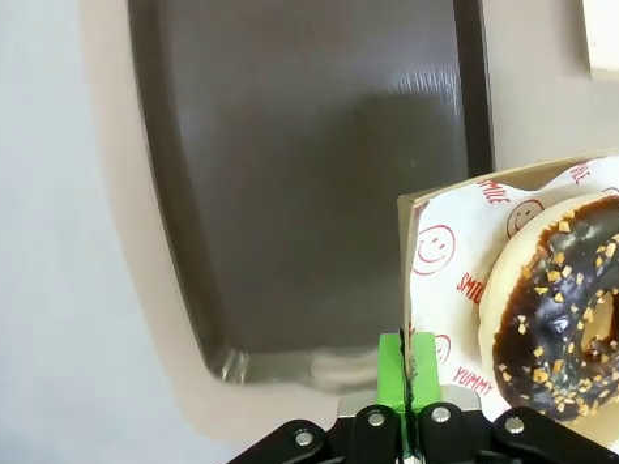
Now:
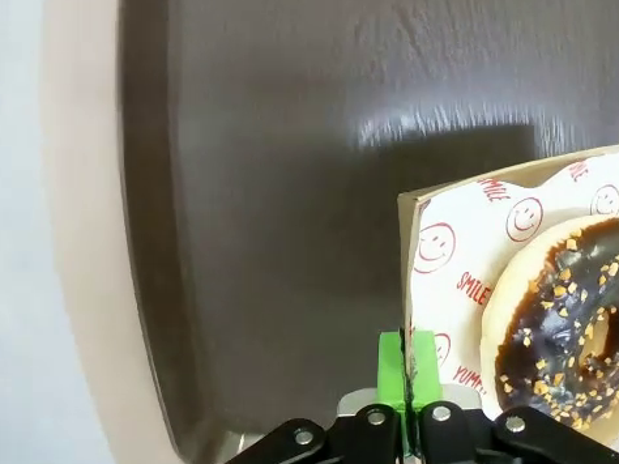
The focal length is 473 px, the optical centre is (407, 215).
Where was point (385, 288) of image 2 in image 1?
[319, 253]
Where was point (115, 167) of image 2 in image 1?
[154, 198]
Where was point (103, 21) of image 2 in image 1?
[131, 112]
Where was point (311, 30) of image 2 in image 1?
[253, 107]
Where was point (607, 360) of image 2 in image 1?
moved
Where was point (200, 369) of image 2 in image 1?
[218, 312]
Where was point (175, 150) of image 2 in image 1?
[188, 185]
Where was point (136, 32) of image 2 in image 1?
[153, 122]
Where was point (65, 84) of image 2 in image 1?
[115, 151]
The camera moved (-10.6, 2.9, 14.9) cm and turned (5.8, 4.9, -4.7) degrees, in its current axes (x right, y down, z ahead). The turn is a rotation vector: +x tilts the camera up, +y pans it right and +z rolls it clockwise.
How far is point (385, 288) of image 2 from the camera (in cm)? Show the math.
Match in image 1: (319, 253)
Lens distortion: small
Without the rotation = (319, 253) rotated by (-5.8, -4.9, 4.7) degrees = (270, 294)
Disparity in x = 270 - 385 = -115 px
Pixels from centre = 270 - 407 = -137 px
Depth = (focal length * move right - pixels from centre * move ahead) / disparity = (473 * (-10.6) - (-137) * 14.9) / (-115) = (-5013.8 - (-2041.3)) / (-115) = -2972.5 / (-115) = 25.8 cm
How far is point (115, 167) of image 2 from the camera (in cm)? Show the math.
Match in image 1: (154, 198)
Lens distortion: too large to triangulate
Depth by eye: about 22.4 cm
